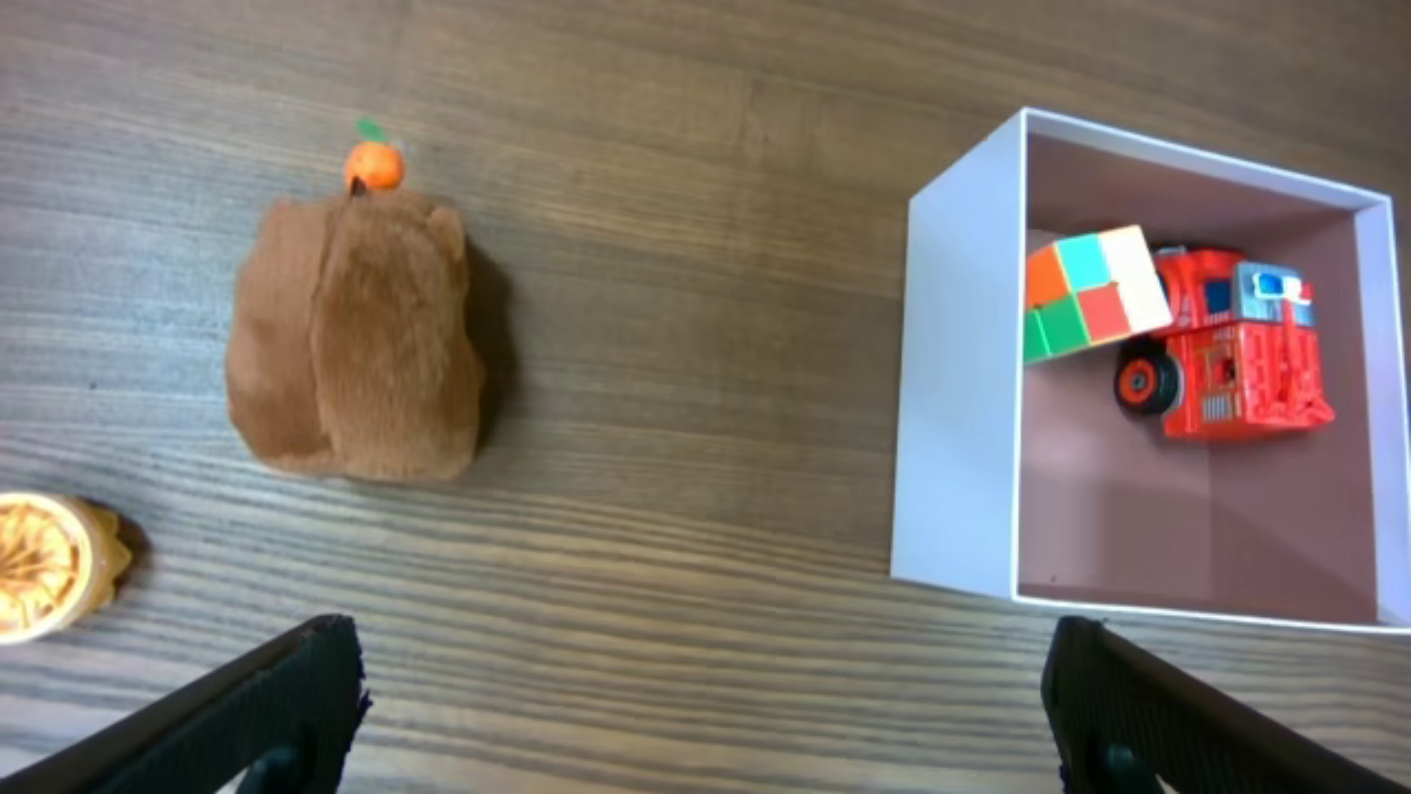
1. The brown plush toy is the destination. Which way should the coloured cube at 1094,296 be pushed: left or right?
left
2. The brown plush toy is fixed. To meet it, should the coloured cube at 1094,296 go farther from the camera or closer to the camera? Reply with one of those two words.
closer
